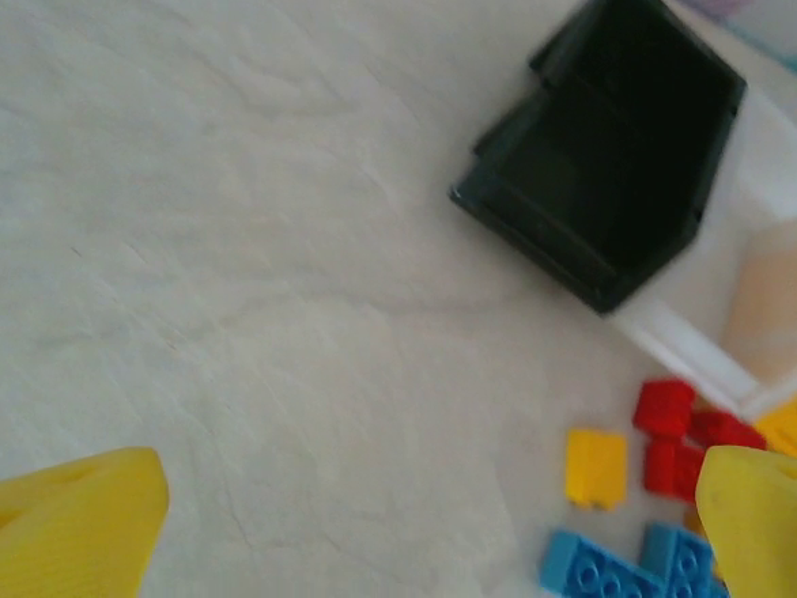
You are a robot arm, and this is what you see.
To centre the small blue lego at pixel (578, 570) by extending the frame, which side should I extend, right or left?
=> Right
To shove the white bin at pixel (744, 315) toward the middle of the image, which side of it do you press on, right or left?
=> Right
